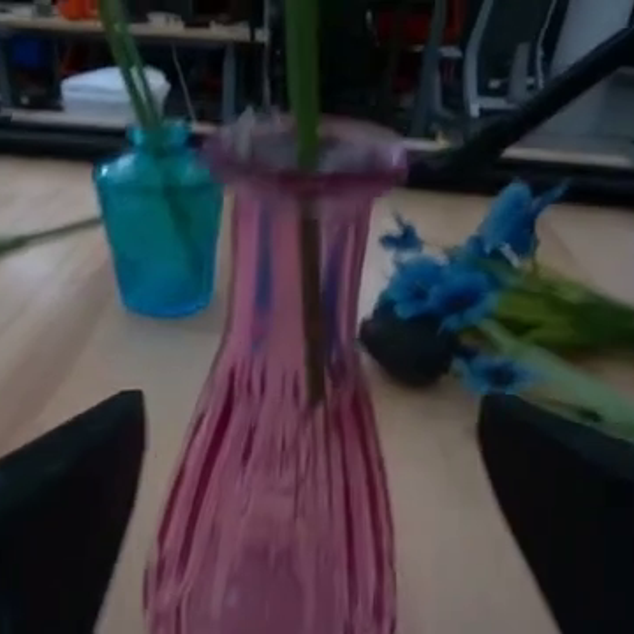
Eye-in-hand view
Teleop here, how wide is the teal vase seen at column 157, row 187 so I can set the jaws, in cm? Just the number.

6.3

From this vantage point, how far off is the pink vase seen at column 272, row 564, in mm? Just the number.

121

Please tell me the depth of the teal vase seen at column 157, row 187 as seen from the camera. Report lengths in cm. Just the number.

28.4

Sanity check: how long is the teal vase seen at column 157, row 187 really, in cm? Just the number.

9.9

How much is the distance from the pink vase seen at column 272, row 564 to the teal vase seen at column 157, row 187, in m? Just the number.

0.209

